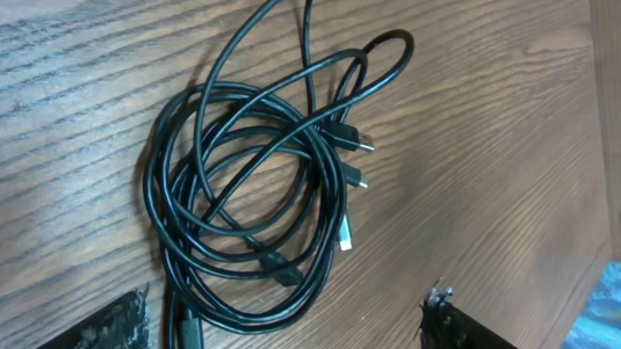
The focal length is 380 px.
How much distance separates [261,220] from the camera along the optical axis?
0.746 ft

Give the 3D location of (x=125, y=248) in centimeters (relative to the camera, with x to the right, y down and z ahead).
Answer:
(-9.0, 3.6, 17.8)

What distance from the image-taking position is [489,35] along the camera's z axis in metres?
0.41

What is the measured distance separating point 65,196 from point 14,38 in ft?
0.23

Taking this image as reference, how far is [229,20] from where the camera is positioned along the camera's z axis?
21.3 centimetres

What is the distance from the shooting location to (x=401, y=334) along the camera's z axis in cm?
31.6

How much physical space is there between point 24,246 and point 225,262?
9.7 centimetres

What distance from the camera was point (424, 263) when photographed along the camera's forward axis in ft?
1.10

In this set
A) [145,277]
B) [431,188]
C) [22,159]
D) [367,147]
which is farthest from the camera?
[431,188]

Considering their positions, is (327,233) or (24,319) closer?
(24,319)

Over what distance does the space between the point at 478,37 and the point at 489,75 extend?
4.2 centimetres

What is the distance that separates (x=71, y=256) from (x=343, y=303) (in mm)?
180

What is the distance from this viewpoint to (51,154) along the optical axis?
158 mm

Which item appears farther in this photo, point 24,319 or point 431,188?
point 431,188

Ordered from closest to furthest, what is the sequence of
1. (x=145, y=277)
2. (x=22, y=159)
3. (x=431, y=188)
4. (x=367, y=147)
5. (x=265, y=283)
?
(x=22, y=159) → (x=145, y=277) → (x=265, y=283) → (x=367, y=147) → (x=431, y=188)

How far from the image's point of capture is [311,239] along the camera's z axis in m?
0.25

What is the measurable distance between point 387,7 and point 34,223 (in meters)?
0.28

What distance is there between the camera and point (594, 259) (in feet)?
2.12

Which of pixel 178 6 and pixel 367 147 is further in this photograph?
pixel 367 147

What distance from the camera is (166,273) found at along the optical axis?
0.623 ft

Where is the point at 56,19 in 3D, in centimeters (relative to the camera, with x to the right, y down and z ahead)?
(-11.1, -6.8, 15.9)

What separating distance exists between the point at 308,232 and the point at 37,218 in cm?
15.2

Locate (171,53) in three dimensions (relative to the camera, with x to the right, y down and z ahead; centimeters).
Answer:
(-7.2, -6.2, 19.2)
